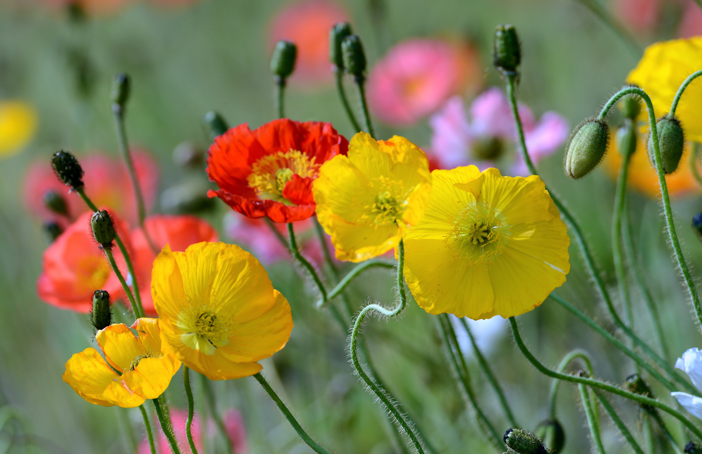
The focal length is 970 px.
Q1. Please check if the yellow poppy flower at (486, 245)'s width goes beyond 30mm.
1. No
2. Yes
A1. 2

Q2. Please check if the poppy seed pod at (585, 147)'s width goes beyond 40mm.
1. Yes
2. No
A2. 2

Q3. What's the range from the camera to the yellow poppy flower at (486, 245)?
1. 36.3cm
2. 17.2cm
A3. 1

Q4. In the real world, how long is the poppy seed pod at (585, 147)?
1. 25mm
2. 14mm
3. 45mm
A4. 1

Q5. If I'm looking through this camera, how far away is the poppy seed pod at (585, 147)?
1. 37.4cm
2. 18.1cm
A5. 1

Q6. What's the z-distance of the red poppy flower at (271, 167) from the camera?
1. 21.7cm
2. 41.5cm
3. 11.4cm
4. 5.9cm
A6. 2

